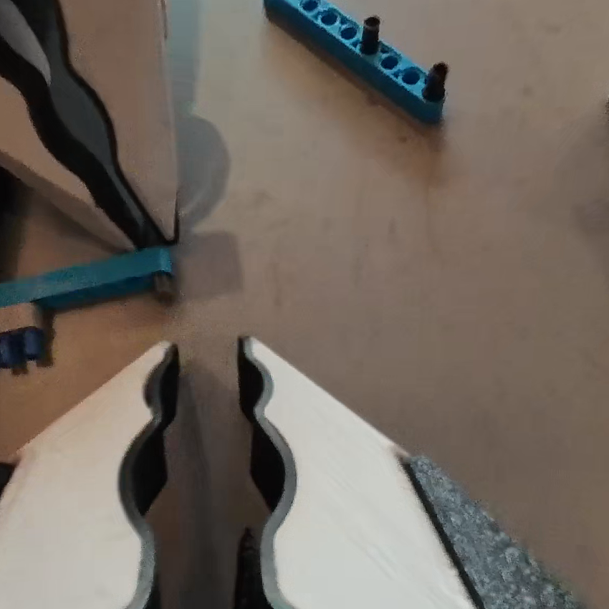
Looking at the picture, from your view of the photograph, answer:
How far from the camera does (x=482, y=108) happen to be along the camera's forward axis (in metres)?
0.186

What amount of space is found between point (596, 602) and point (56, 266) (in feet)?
0.548

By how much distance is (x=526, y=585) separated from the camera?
0.073m

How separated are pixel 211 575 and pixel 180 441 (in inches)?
1.42

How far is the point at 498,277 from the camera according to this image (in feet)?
0.544

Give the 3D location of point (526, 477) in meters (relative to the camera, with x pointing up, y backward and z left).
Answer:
(-0.044, -0.145, -0.052)

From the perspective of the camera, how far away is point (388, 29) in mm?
199

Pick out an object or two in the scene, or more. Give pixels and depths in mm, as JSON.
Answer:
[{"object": "holed blue beam", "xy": [352, 44], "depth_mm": 188}]

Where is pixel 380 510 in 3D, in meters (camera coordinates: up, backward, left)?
(-0.031, -0.083, -0.011)

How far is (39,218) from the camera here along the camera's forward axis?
178 mm

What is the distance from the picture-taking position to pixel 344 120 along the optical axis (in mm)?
187

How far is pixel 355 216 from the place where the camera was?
17.4 cm

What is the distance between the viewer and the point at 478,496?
143 millimetres
